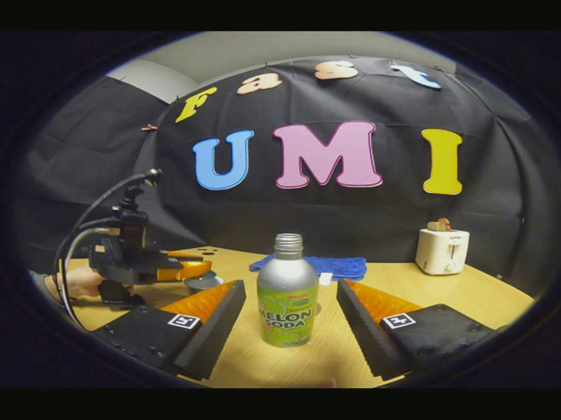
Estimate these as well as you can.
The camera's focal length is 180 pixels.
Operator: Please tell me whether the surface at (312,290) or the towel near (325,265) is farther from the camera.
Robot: towel near (325,265)
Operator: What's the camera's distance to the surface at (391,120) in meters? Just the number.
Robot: 0.451
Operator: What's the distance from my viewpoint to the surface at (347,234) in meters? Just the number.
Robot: 0.569
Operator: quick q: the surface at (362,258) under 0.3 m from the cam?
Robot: no
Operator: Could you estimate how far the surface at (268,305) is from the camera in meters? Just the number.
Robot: 0.164
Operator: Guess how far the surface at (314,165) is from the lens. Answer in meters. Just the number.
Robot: 0.577
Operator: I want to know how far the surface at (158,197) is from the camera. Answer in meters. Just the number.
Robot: 0.702
